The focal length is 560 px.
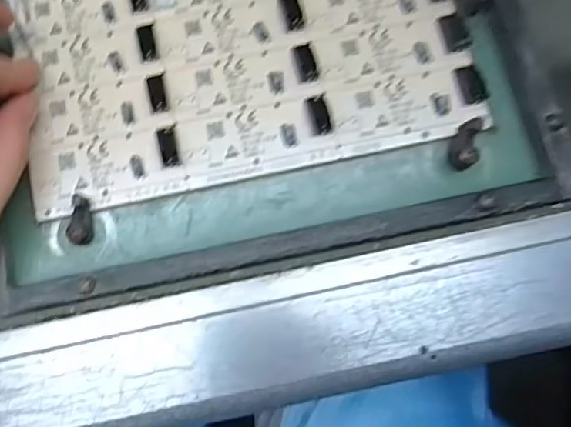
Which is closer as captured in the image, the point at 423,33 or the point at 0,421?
the point at 0,421

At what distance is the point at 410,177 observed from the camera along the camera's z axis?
0.813 ft

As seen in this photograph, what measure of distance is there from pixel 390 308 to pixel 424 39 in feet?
0.379

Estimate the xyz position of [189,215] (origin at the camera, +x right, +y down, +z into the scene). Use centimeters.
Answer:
(-4.1, 0.0, 23.3)

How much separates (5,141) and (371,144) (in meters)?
0.149

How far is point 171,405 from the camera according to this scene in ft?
0.704

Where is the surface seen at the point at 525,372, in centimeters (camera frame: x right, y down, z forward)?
(22.7, 15.2, 62.4)

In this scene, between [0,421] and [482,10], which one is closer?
[0,421]

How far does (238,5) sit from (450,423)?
328 millimetres

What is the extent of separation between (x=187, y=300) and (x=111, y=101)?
91 mm

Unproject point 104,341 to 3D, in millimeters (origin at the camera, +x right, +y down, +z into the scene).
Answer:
(-70, 49, 214)

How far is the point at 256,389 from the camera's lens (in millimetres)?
220

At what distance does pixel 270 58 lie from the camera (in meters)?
0.244

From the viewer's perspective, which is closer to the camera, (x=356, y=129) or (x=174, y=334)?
(x=174, y=334)

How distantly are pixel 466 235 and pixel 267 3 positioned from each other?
128mm

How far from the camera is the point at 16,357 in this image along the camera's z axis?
0.208m

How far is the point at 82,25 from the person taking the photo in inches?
9.24

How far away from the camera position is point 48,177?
226 mm

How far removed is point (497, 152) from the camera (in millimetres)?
253

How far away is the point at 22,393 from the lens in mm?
207

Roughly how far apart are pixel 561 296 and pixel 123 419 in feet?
0.557
